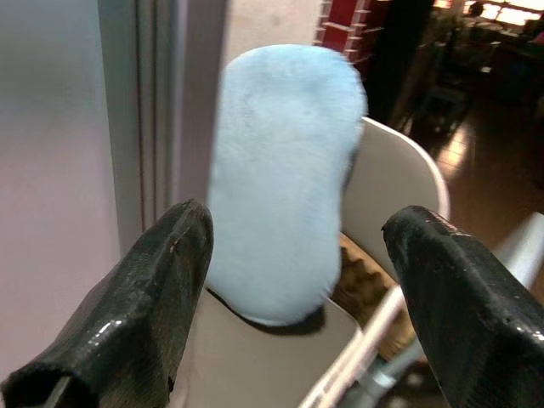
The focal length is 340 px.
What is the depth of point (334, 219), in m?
0.483
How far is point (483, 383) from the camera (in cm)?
6.2
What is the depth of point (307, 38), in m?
0.569
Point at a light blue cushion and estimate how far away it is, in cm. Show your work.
Position in the image: (284, 170)
Opposite edges: (266, 324), (299, 45)
Span in the image = √((299 - 266)² + (324 - 45)²) = 281 px
True span ≈ 41.3 cm
Distance = focal length · true span / span in the image = 340 · 41.3 / 281 = 50.0 cm
